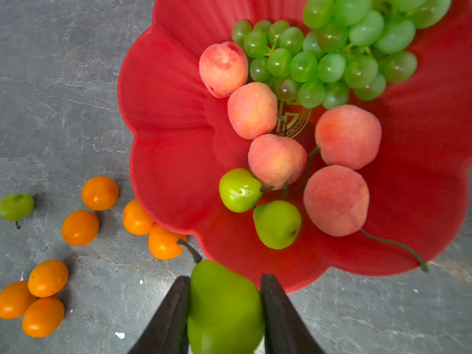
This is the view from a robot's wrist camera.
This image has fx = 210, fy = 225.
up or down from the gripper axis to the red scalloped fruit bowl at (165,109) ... up
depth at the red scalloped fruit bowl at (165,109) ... 186 mm
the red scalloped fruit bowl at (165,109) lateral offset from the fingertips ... left 55 mm
